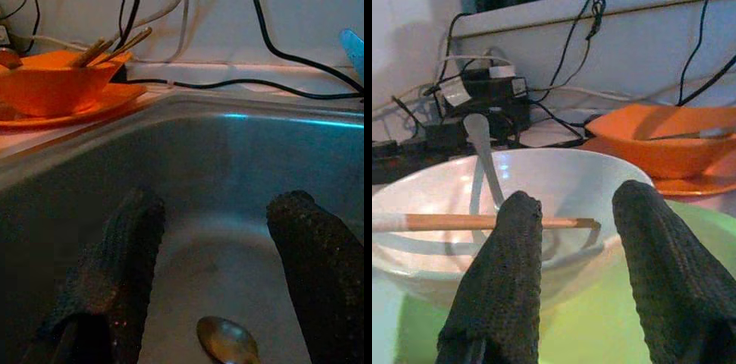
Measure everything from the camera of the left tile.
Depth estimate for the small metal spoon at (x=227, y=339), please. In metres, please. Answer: Roughly 0.289 metres.
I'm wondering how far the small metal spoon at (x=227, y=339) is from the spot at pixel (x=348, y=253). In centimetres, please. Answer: About 26.0 centimetres.
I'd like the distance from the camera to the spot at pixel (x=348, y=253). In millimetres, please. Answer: Estimated at 66 millimetres.
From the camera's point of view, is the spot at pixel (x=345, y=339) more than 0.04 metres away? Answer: yes
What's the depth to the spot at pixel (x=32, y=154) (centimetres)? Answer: It's about 26.8 centimetres away.
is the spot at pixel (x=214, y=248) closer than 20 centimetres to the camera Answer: no
